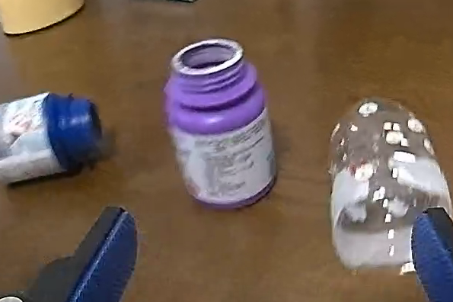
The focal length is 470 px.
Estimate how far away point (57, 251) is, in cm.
27.9
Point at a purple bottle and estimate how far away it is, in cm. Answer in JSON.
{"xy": [215, 111], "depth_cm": 26.8}
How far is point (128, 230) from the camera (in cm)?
11.0
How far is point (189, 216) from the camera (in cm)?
30.1
